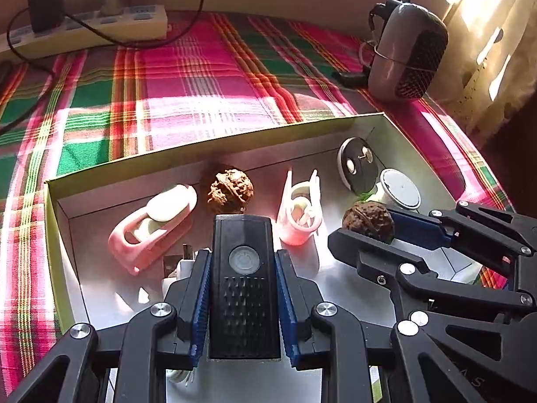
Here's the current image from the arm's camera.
The Euclidean distance from the brown walnut at (368, 220) to the round power button at (244, 259) measures 6.8 cm.
The estimated width of the round power button at (244, 259) is 1.3 cm.
